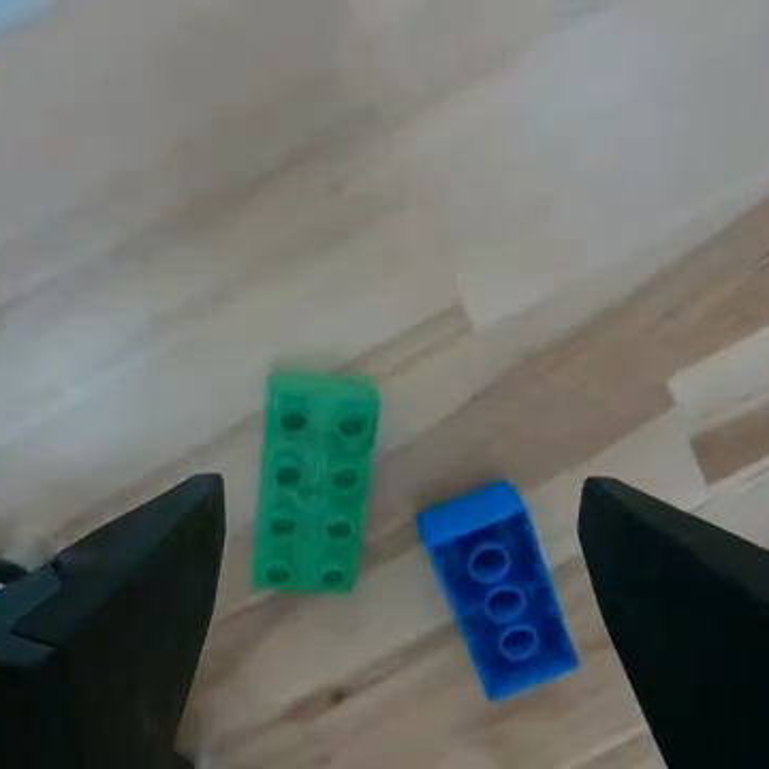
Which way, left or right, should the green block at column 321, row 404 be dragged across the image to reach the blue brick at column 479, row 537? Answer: right
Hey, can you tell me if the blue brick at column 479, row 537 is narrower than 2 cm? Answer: no
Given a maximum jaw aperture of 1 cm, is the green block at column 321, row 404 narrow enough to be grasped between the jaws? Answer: no
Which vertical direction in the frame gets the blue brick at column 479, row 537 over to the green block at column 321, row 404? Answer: up
